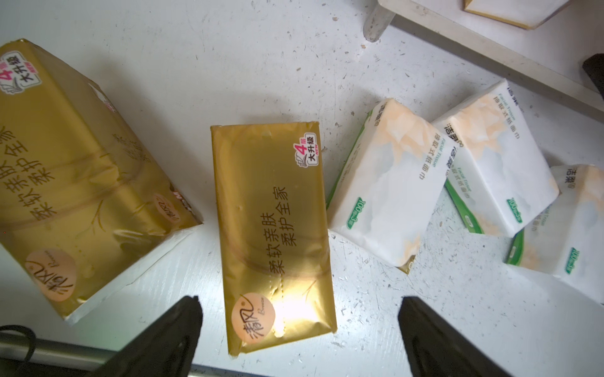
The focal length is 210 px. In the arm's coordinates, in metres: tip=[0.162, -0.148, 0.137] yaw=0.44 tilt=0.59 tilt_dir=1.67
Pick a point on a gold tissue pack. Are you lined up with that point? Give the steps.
Gold tissue pack: pixel (280, 308)
Where the gripper would land: (283, 270)
Error right in the picture ≈ -0.003 m
Error up in the picture ≈ -0.025 m
Picture right, in the arm's axes = (cos(yaw), sin(yaw)) = (cos(0.44), sin(0.44)) = (0.905, 0.426)
Picture up, in the arm's axes = (-sin(yaw), cos(yaw)) = (-0.426, 0.905)
Move = error right · picture right + error up · picture up = -0.003 · (0.905, 0.426) + (-0.025) · (-0.426, 0.905) = (0.008, -0.024) m
Target = tip + move = (0.162, -0.148) + (0.008, -0.024) = (0.170, -0.172) m
Distance to move = √(0.008² + (-0.024)²) = 0.025 m
Lined up (within 0.02 m)? 0.025 ≥ 0.02, so no
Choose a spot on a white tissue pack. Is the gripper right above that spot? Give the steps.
White tissue pack: pixel (384, 194)
Where the gripper would land: (283, 270)
Error right in the picture ≈ 0.093 m
Error up in the picture ≈ 0.052 m
Picture right, in the arm's axes = (cos(yaw), sin(yaw)) = (cos(0.44), sin(0.44)) = (0.905, 0.426)
Picture up, in the arm's axes = (-sin(yaw), cos(yaw)) = (-0.426, 0.905)
Move = error right · picture right + error up · picture up = 0.093 · (0.905, 0.426) + 0.052 · (-0.426, 0.905) = (0.062, 0.087) m
Target = tip + move = (0.162, -0.148) + (0.062, 0.087) = (0.224, -0.061) m
Distance to move = √(0.062² + 0.087²) = 0.107 m
Lined up (within 0.02 m)? 0.107 ≥ 0.02, so no
